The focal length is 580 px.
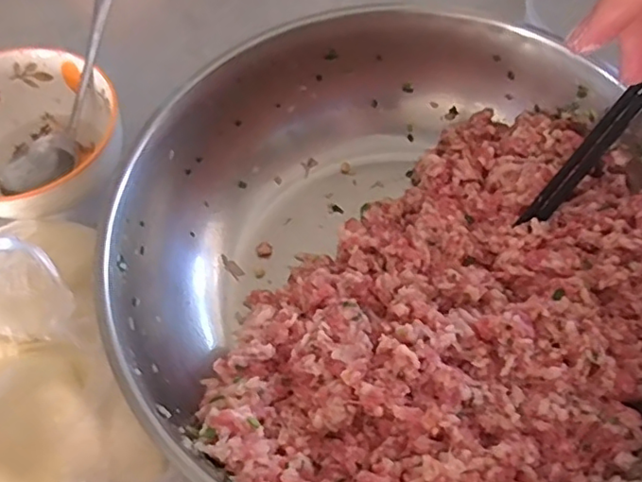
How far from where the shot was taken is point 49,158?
38.3 centimetres

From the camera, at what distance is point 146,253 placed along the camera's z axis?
322 millimetres

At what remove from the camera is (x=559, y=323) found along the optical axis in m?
0.28

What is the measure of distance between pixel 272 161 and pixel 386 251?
10.8cm

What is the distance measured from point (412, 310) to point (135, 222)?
0.15 m

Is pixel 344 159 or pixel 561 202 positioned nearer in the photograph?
pixel 561 202

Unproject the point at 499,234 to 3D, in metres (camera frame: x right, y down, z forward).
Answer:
(0.105, -0.003, 0.330)

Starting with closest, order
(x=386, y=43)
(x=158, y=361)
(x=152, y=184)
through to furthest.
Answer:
(x=158, y=361) < (x=152, y=184) < (x=386, y=43)

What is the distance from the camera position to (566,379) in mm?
262

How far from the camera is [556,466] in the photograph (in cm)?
24.7

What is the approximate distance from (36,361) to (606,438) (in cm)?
27.0

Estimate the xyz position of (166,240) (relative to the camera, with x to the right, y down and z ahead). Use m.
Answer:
(-0.085, 0.001, 0.340)

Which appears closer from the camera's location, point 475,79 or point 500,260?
point 500,260

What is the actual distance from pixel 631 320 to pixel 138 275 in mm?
265

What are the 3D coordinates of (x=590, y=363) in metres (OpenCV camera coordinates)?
(0.133, 0.060, 0.268)

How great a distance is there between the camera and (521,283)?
1.026ft

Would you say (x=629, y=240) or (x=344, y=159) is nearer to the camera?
(x=629, y=240)

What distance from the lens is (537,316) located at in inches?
11.21

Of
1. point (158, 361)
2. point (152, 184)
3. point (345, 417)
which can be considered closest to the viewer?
point (345, 417)

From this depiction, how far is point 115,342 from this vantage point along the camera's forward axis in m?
0.27

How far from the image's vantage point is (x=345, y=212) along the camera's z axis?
38.5cm

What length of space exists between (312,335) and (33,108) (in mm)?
256

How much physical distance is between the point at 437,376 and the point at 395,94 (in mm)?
208
